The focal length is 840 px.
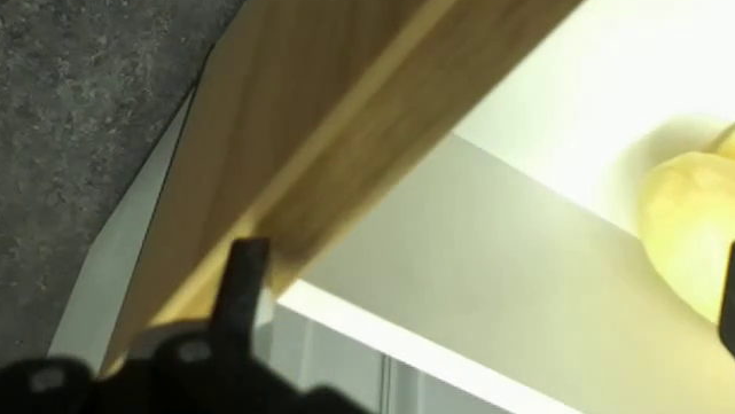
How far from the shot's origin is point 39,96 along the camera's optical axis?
3.916 ft

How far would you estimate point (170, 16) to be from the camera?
43.86 inches

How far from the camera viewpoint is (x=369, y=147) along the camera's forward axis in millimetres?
153

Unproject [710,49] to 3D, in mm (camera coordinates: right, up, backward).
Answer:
(113, 52, -282)

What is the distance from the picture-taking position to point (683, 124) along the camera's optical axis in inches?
11.84

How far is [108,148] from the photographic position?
123.2 cm

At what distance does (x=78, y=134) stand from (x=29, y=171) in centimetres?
10.5

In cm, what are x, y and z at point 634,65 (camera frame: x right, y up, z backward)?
(9.0, 4.8, -28.6)

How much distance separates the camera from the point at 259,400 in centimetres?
10.1

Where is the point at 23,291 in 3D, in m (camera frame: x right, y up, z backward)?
(-0.571, -0.141, -1.383)

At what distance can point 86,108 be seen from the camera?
120.3cm

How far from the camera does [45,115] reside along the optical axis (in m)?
1.206

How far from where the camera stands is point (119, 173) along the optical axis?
1.250 m
